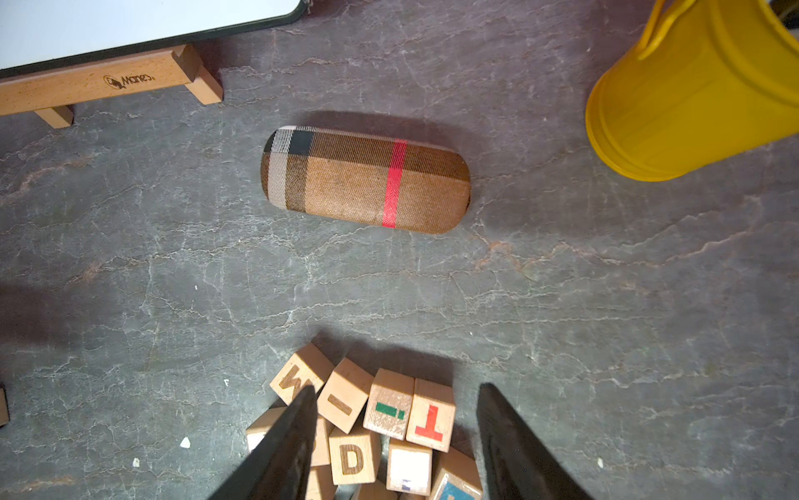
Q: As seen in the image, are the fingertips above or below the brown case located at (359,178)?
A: below
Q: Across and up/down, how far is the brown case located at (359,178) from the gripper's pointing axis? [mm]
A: left 27, then up 39
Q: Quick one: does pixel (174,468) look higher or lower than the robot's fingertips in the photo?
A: lower
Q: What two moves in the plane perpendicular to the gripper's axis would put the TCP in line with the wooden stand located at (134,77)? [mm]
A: left 195, then up 99
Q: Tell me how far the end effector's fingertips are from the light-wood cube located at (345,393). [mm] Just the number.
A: 118
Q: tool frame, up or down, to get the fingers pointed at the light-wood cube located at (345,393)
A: down
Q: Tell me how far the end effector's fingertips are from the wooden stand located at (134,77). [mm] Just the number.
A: 279
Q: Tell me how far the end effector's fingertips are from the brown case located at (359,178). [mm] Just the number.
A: 144
